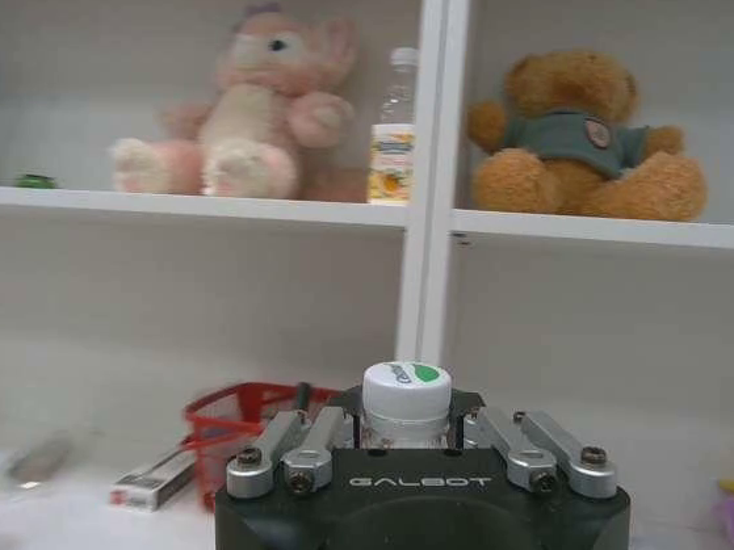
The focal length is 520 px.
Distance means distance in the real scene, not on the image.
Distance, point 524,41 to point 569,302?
0.335 m
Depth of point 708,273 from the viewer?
0.604 m
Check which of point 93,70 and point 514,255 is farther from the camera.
Point 93,70
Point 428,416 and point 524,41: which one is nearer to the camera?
Point 428,416
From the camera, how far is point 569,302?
0.642 m
